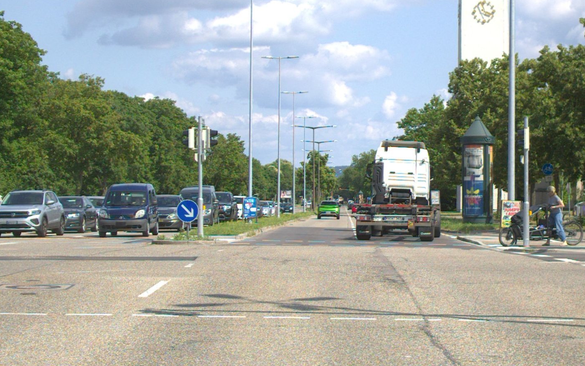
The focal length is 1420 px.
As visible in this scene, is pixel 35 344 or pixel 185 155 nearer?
pixel 35 344

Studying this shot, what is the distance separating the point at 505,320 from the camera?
15188mm

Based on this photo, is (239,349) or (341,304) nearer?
(239,349)

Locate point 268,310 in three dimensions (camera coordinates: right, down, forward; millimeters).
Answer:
(-265, 1415, 15890)

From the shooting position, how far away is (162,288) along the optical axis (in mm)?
18495

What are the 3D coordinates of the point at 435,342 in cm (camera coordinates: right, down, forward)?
(133, 147, 1314)

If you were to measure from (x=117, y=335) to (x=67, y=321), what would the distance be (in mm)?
1312

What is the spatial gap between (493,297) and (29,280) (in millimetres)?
6490

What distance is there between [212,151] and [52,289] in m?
22.2

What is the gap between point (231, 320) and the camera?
14.8m

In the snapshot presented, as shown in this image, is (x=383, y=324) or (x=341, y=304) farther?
(x=341, y=304)

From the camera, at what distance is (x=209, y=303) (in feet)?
55.1

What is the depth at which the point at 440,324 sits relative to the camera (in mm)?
14682

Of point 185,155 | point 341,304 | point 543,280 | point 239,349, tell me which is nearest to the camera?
point 239,349

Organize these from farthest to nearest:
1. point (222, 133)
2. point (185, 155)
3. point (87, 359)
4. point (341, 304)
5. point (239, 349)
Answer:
point (222, 133), point (185, 155), point (341, 304), point (239, 349), point (87, 359)

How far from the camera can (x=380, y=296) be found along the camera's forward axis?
1809 centimetres

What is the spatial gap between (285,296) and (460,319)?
3122 mm

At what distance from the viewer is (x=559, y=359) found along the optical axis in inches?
475

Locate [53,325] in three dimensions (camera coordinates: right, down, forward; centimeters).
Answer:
(-235, 139, 1402)

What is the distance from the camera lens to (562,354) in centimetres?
1244

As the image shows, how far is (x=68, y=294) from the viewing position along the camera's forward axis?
1751 centimetres

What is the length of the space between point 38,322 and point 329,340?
3091 millimetres

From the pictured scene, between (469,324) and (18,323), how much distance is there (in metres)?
4.60
